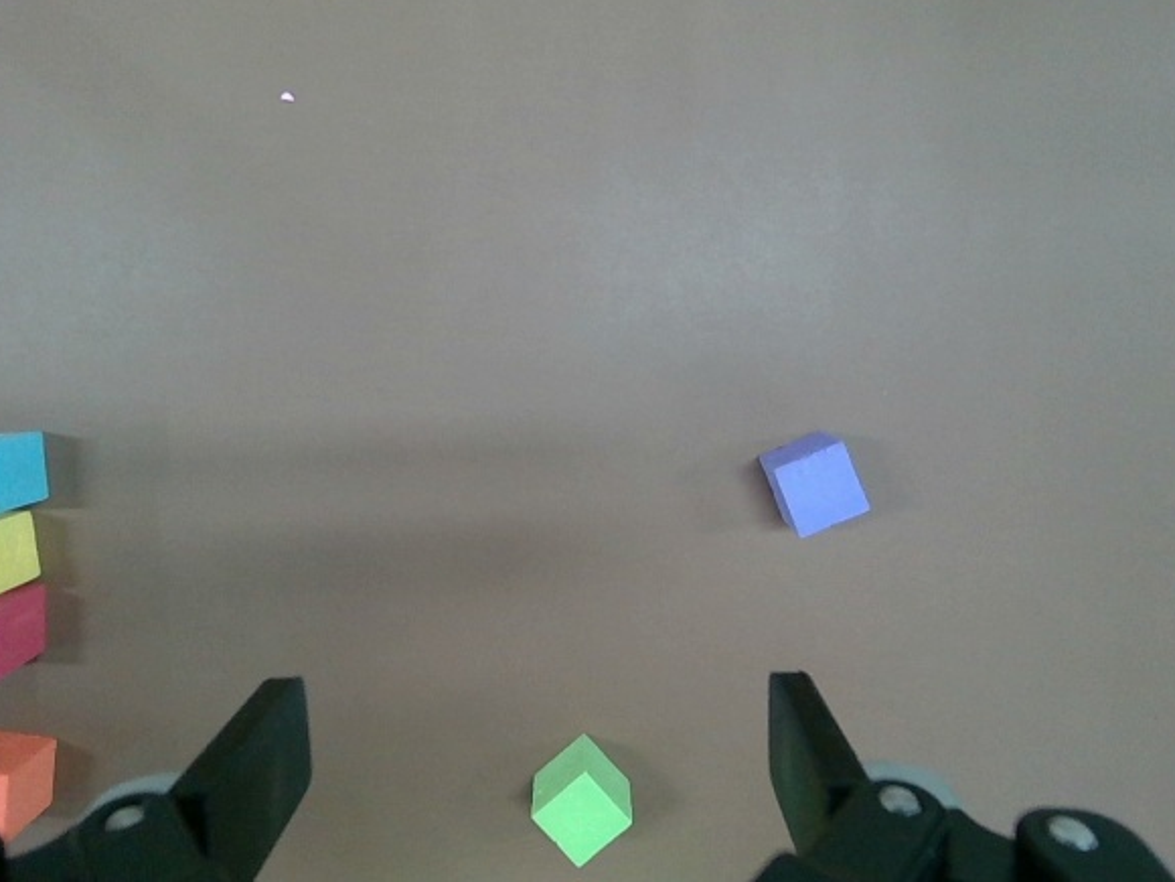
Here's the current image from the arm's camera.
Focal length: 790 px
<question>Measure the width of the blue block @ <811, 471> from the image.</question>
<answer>That'd be about 6.3 centimetres.</answer>
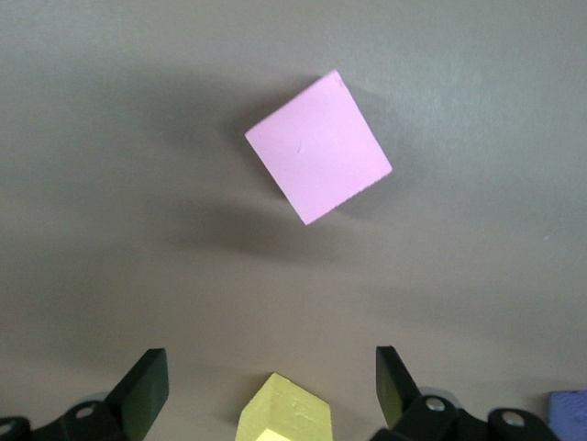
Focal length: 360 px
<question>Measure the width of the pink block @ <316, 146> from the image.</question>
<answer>That'd be about 5.8 centimetres.</answer>
